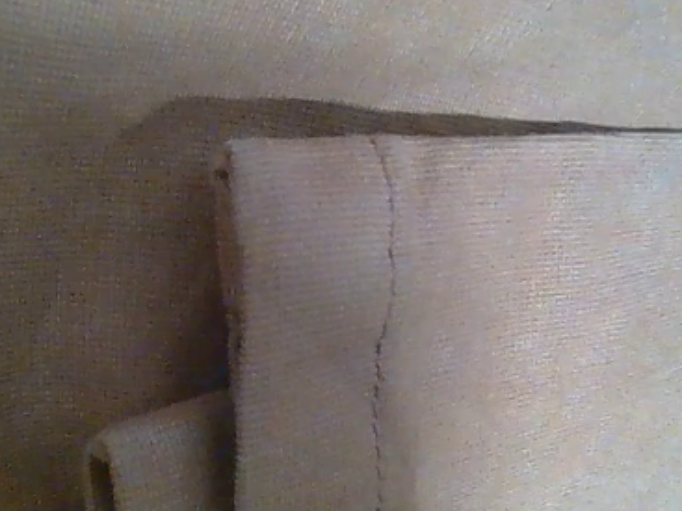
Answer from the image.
Input: Guess how far the spot at pixel (4, 506) is from the lens. In m, please.
Output: Roughly 0.075m from the viewpoint.
Input: Work out how far the spot at pixel (140, 441) is from the spot at pixel (327, 355). In m, please.
Output: Roughly 0.024m in a straight line.
Input: Depth of the spot at pixel (140, 441) from the viewer? In m, please.
Output: Looks like 0.071m.
Input: How far is the spot at pixel (376, 350) from the spot at pixel (342, 415)? In m, please.
Output: Somewhere around 0.009m.
Input: Measure the spot at pixel (23, 487) to the spot at pixel (4, 506), straight line. In m, please.
Output: About 0.003m, straight-line.
